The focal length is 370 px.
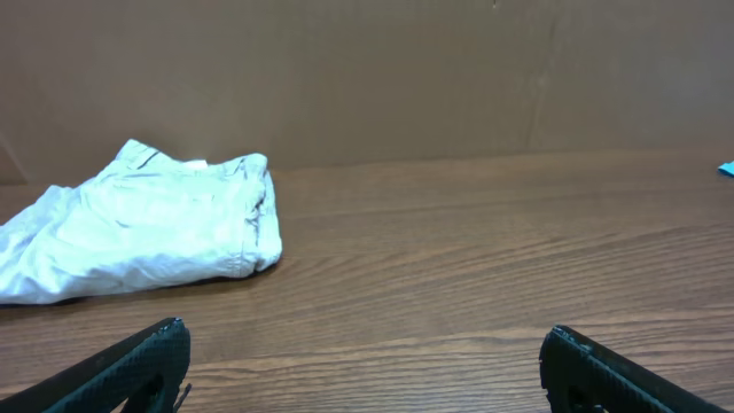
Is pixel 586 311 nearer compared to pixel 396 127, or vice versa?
pixel 586 311

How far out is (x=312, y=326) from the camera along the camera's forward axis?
1.047 ft

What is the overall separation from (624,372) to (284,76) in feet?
1.787

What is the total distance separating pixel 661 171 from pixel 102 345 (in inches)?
29.82

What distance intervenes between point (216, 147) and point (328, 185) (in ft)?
0.626

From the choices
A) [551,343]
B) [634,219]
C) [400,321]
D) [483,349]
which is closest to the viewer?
[551,343]

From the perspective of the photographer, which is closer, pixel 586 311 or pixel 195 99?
pixel 586 311

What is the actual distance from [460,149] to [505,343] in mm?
398

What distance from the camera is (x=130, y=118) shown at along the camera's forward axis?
544mm

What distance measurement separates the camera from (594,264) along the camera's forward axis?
38.7 centimetres

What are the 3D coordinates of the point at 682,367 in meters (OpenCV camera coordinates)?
(0.237, 0.120, 0.278)

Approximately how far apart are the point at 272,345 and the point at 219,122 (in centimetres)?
38.4

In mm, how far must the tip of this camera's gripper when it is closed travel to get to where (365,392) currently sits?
196

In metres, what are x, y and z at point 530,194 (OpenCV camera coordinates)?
(0.229, -0.019, 0.524)

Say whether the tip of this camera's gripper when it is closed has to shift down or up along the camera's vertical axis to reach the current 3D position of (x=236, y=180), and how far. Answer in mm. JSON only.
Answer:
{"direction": "up", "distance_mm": 68}

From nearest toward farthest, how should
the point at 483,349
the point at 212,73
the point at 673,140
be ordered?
the point at 483,349, the point at 212,73, the point at 673,140

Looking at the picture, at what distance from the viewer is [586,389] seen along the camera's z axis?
7.8 cm

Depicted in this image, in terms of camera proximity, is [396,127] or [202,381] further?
[396,127]

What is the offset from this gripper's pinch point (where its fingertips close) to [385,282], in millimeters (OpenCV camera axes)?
(18, 40, 271)

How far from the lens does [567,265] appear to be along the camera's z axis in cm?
38.6

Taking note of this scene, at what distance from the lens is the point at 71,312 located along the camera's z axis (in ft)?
1.109

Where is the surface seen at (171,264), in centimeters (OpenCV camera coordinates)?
(-18.0, 5.2, 33.8)

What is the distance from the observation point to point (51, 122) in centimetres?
53.3

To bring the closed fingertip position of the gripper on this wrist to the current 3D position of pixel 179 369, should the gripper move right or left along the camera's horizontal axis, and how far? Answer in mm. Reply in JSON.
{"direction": "left", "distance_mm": 46}

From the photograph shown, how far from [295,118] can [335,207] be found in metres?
0.169

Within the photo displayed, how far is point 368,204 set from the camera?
1.652ft

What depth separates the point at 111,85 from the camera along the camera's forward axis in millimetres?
516
